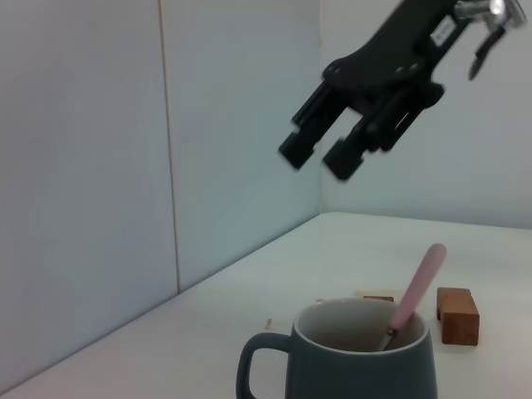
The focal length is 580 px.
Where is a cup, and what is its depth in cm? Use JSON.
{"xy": [355, 395], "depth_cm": 31.1}
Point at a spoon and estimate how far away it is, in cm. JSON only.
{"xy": [399, 322], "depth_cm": 35.8}
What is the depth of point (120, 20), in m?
0.528
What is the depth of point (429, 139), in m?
0.908
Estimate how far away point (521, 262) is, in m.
0.717
